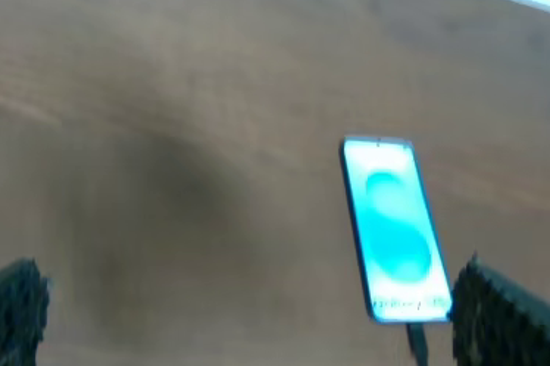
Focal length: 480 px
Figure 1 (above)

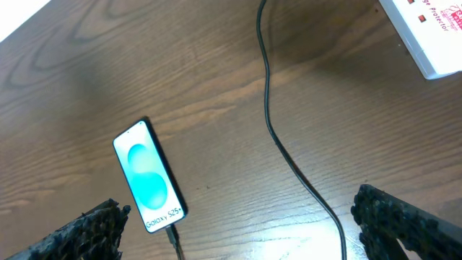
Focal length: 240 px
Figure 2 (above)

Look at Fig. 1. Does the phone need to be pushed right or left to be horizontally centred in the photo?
left
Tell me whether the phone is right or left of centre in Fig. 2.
left
